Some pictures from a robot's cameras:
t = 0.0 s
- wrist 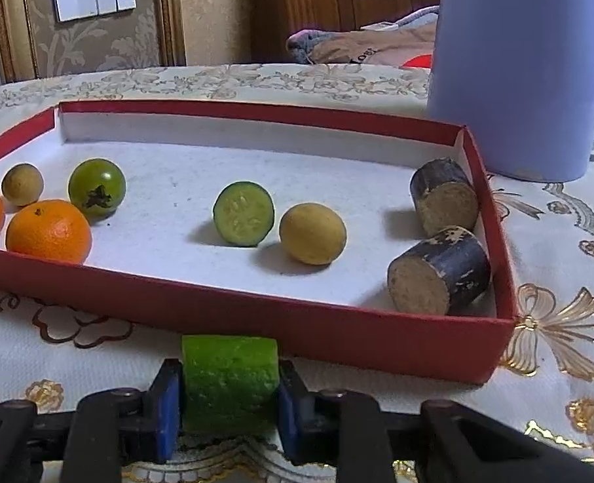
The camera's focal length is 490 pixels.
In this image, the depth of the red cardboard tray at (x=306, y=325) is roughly 17.3 cm.
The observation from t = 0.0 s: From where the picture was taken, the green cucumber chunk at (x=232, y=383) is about 12.5 cm away.
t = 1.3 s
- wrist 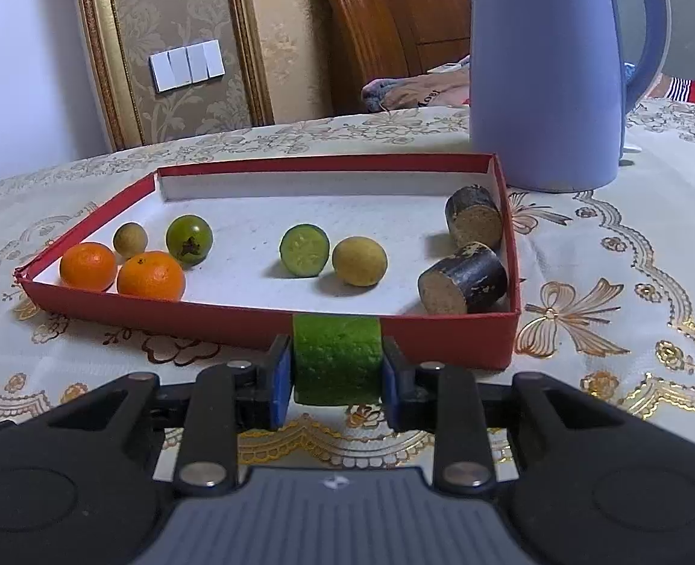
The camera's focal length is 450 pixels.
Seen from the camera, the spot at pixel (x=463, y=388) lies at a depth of 9.0 cm.
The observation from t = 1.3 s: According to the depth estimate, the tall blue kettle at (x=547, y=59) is 29.7 cm from the camera.
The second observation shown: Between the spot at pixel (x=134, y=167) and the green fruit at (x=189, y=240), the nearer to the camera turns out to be the green fruit at (x=189, y=240).
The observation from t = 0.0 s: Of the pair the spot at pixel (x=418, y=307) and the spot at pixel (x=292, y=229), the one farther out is the spot at pixel (x=292, y=229).
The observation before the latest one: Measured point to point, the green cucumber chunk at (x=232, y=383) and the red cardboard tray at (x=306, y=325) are 5.2 cm apart.
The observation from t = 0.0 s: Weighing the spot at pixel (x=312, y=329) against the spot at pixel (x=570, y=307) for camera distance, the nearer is the spot at pixel (x=312, y=329).
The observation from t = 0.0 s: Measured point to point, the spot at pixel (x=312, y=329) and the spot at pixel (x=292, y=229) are 6.5 cm apart.
